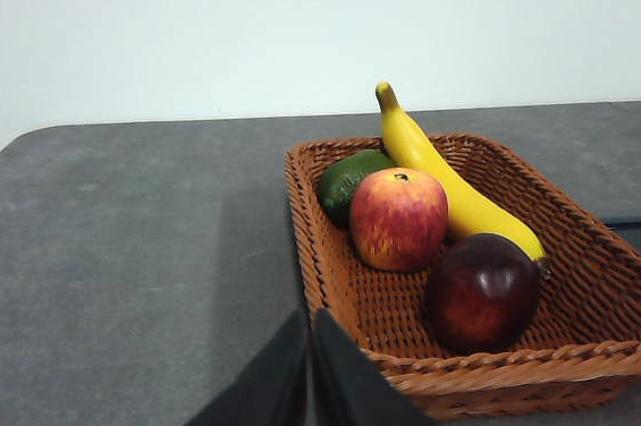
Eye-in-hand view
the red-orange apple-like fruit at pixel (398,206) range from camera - 13 inches
